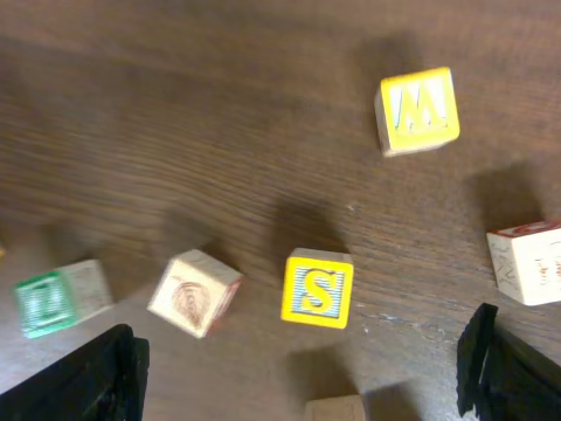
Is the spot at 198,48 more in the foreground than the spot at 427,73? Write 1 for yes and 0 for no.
0
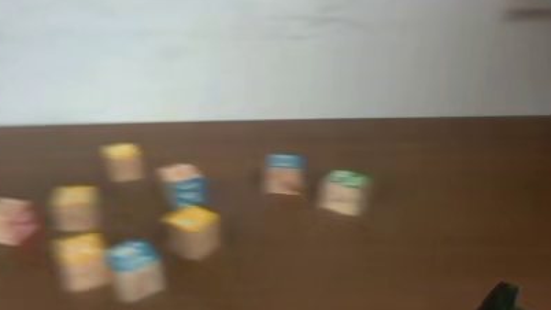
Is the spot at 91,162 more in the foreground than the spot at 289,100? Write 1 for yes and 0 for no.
1
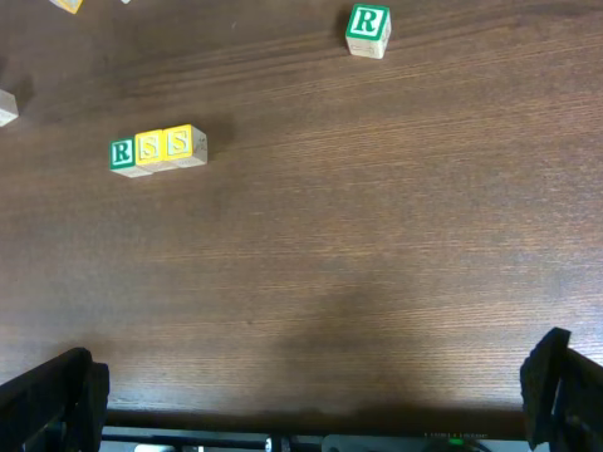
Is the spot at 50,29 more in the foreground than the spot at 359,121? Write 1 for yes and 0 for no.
0
